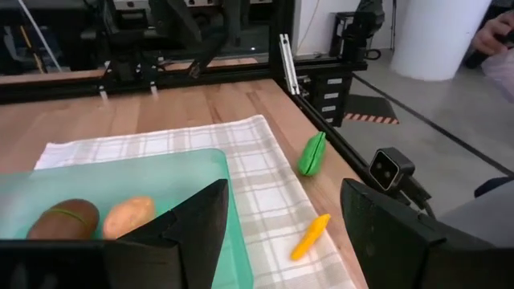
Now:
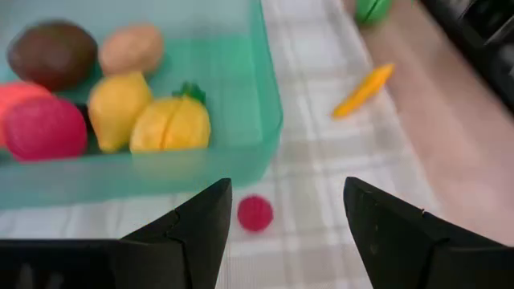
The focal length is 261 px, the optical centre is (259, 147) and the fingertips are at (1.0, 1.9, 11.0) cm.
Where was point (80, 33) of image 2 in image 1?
[88, 209]
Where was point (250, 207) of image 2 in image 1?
out of view
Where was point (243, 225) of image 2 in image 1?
out of view
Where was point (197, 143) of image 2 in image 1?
out of view
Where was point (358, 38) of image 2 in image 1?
[302, 190]
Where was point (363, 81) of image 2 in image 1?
[310, 227]
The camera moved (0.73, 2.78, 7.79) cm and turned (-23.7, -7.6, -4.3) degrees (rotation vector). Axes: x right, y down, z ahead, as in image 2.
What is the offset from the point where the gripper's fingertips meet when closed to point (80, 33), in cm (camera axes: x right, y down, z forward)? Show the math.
Same point in image 1: (88, 209)
Lens distortion: small
Without the rotation = (88, 209) rotated by (23.7, 7.6, 4.3) degrees = (134, 88)
Shift in y = 88 - 33 = 55 px
Pixels from centre = 88 - 147 = -59 px
Depth = (focal length · move down - pixels from centre · move ahead) / shift = (261 · 2.78 - (-59) · 7.79) / 55 = (725.58 - (-459.61)) / 55 = 1185.19 / 55 = 21.5 cm
Right of the camera ≈ -14.9 cm
Down from the camera ≈ -9.6 cm
From the fingertips = (right, down, depth) - fingertips = (-14.9, -9.6, 21.5) - (1.0, 1.9, 11.0) = (-15.9, -11.5, 10.5) cm
Between the fingers? no
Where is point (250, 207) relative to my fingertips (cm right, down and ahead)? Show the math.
Same point in image 1: out of view, so can't triangulate
Depth ≈ 16.0 cm
Right of the camera = (x - centre x) · depth / focal length = (250 - 259) · 16.0 / 261 = -0.6 cm
Down from the camera = (y - centre y) · depth / focal length = (207 - 147) · 16.0 / 261 = 3.7 cm
From the fingertips = (right, down, depth) - fingertips = (-0.6, 3.7, 16.0) - (1.0, 1.9, 11.0) = (-1.6, 1.8, 5.0) cm
Between the fingers? no
